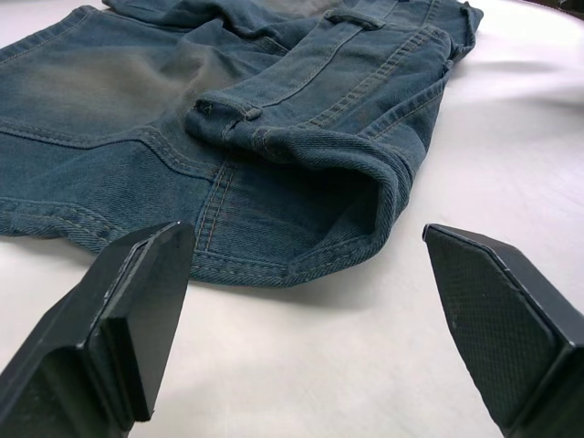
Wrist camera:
**Question:** Compare the depth of the spot at column 131, row 244 and the spot at column 100, row 117; which is closer to the camera?
**Answer:** the spot at column 131, row 244

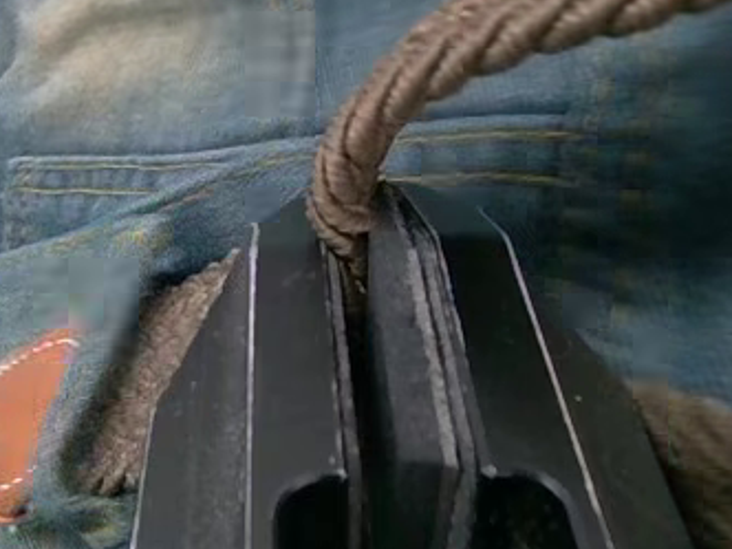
**Question:** Compare the depth of the spot at column 252, row 3 and the spot at column 437, row 95; which is closer to the camera?
**Answer:** the spot at column 437, row 95

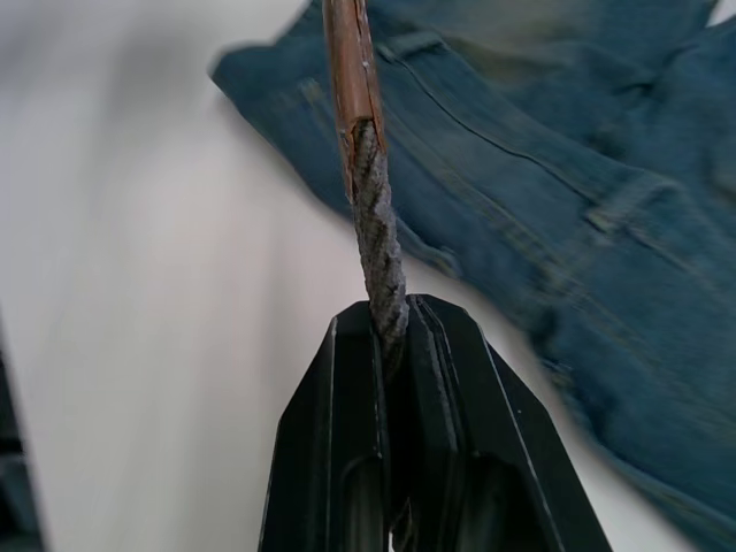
**Question:** Compare the depth of the spot at column 506, row 370 and the spot at column 683, row 101; which is closer to the camera?
**Answer:** the spot at column 506, row 370

